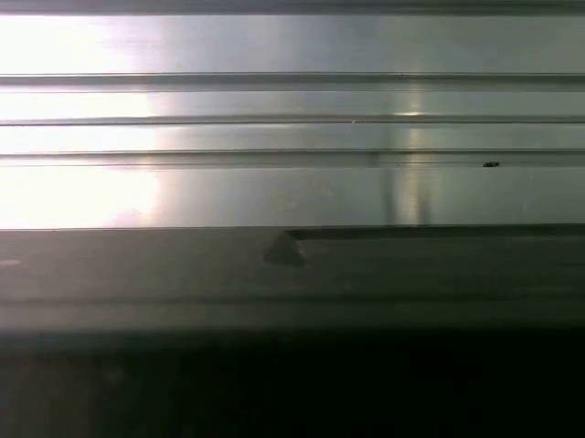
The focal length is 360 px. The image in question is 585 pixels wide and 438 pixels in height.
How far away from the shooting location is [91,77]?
192 millimetres

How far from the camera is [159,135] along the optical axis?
20.1cm

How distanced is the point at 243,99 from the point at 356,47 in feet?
0.22

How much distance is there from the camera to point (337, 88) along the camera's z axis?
7.84 inches

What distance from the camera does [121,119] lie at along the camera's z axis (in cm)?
19.5

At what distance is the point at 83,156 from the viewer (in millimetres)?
201

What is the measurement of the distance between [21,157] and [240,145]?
0.12m

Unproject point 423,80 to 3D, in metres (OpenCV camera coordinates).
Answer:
(0.074, -0.079, 0.201)

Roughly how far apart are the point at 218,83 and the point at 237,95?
0.040ft

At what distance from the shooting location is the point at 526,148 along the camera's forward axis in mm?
206

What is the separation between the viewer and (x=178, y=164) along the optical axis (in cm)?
20.4

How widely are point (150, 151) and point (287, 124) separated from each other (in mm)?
78

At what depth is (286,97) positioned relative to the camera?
197 mm

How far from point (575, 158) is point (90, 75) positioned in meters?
0.28

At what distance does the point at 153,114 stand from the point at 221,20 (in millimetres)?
62

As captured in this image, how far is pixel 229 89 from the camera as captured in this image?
0.650 ft

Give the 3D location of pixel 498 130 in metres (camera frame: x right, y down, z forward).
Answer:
(0.119, -0.053, 0.205)

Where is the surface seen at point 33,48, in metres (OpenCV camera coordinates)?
(-0.136, -0.092, 0.189)
